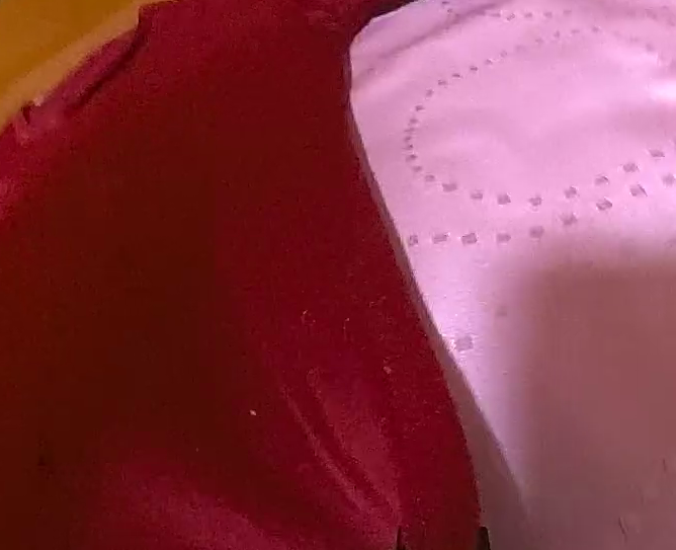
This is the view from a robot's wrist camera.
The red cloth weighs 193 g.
Is it the case that pixel (350,81) lies farther from the camera than pixel (589,116)? (Y/N)
Y.
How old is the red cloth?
The photo can't show how old the red cloth is.
Identify the one closer to the camera: the point seen at (140,378) or pixel (158,193). Use a full sentence.
In this photo, of the point seen at (140,378) and pixel (158,193), the one closer to the camera is the point seen at (140,378).
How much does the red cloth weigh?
The red cloth weighs 193 g.
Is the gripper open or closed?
The gripper looks open, with its two dark tips apart.
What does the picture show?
A dark red cloth lies over a pale pink surface with a pattern of small dashes, with a bit of orange-brown surface at the top left and dark tips at the bottom edge.
Is pixel (665,279) more remote from the camera than pixel (77,164)? (Y/N)
N.
